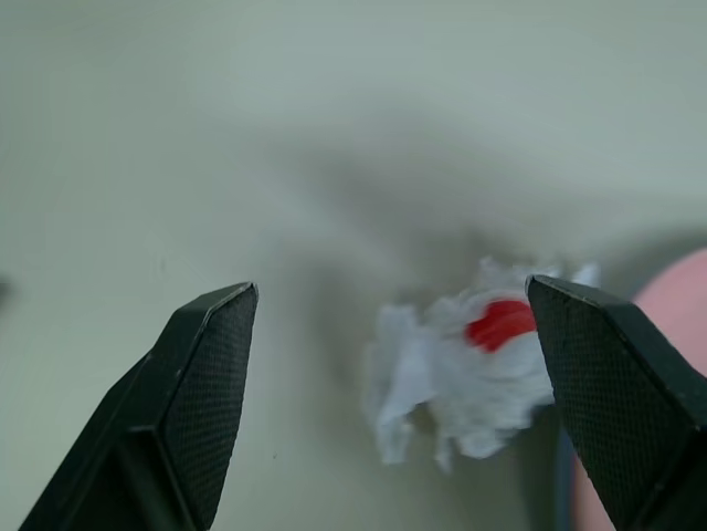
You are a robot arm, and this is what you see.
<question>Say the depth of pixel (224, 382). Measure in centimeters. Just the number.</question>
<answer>7.8</answer>
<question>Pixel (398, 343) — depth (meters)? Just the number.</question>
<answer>0.154</answer>
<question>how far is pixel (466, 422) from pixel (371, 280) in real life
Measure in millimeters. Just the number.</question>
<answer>60</answer>
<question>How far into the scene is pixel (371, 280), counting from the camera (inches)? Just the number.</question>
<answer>6.6</answer>
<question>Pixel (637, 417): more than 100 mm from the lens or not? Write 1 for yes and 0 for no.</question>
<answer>0</answer>
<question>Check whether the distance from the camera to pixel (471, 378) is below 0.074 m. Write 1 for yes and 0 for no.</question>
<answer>0</answer>
